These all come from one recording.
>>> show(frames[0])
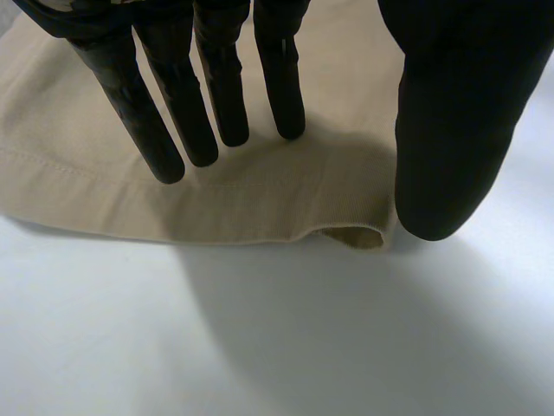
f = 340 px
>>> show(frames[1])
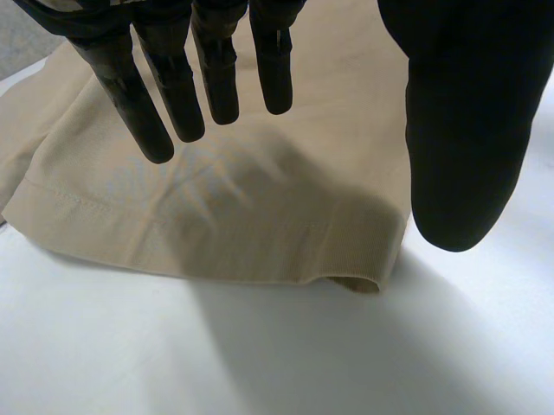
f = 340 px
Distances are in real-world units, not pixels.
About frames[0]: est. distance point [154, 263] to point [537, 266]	14.8 cm
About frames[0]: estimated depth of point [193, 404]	11.9 cm
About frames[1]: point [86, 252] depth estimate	18.9 cm
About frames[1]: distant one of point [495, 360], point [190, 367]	point [190, 367]
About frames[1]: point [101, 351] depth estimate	15.6 cm
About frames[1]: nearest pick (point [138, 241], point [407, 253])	point [407, 253]
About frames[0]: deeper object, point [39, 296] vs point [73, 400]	point [39, 296]
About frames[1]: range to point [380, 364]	13.1 cm
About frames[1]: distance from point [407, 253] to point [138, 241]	14.1 cm
